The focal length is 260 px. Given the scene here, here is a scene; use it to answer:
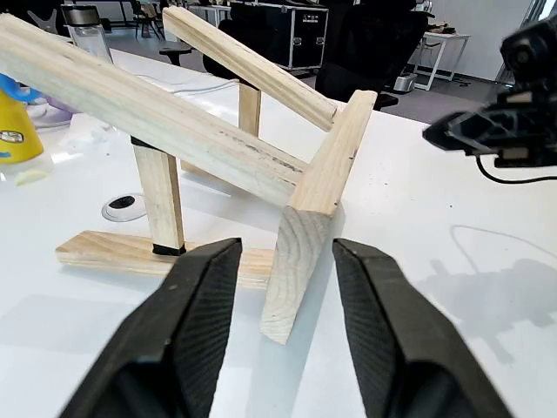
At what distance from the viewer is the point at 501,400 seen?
0.147ft

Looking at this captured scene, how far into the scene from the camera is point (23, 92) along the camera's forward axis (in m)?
0.366

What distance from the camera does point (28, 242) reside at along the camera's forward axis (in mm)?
281

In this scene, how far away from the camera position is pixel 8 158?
1.317ft

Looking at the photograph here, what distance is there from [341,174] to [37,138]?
538mm

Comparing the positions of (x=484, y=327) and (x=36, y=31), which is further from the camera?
(x=484, y=327)

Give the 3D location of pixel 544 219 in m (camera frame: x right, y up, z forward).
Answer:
(0.359, 0.011, 0.361)

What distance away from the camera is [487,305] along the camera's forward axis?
0.251 meters

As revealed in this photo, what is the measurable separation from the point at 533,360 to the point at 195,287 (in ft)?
0.932

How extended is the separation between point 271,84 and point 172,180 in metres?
0.149

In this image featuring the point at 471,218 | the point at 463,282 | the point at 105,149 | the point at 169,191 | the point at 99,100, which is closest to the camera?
the point at 99,100

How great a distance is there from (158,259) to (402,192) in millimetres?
340

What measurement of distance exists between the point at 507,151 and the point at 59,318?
1.255ft

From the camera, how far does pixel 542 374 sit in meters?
0.202

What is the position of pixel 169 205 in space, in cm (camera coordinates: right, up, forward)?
(-8.9, 1.7, 20.5)

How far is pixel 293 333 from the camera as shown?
8.62 inches

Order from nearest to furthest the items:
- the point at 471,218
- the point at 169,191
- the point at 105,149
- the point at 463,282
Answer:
the point at 169,191
the point at 463,282
the point at 471,218
the point at 105,149

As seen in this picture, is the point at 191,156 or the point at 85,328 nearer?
the point at 191,156

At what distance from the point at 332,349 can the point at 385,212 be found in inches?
8.24

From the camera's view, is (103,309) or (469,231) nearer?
(103,309)

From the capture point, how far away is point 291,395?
18.4 centimetres

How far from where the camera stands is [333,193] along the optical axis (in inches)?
4.96

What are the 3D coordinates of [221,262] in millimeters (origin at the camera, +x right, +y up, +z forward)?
(-19, -10, 78)
